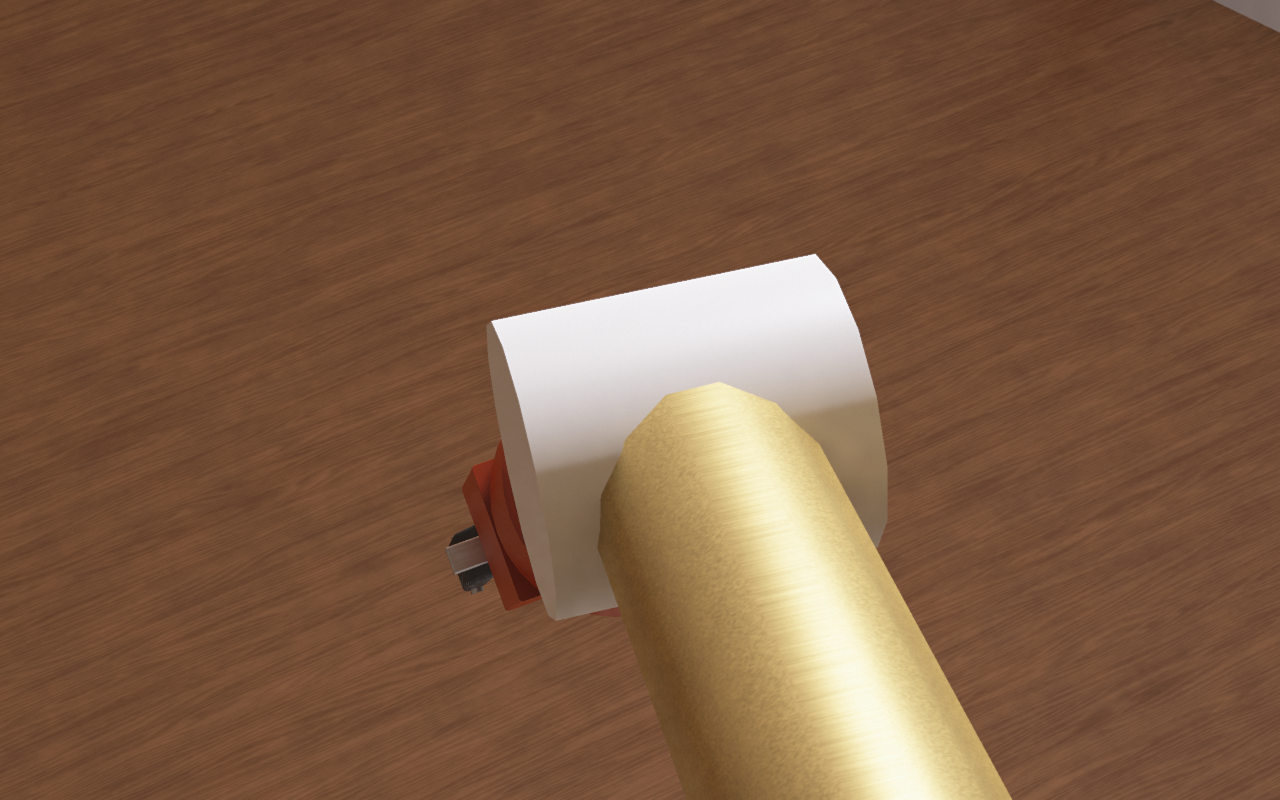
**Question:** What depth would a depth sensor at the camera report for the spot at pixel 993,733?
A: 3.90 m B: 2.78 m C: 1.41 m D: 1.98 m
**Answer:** D

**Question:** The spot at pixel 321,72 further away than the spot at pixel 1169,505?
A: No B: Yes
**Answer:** B

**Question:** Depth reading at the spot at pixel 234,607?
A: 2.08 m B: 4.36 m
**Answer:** A

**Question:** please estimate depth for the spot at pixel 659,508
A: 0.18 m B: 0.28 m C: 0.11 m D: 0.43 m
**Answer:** D

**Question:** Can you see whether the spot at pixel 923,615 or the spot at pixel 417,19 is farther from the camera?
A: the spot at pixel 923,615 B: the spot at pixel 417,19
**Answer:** B

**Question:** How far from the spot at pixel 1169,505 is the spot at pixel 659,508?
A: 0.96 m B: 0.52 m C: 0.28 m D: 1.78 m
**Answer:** D

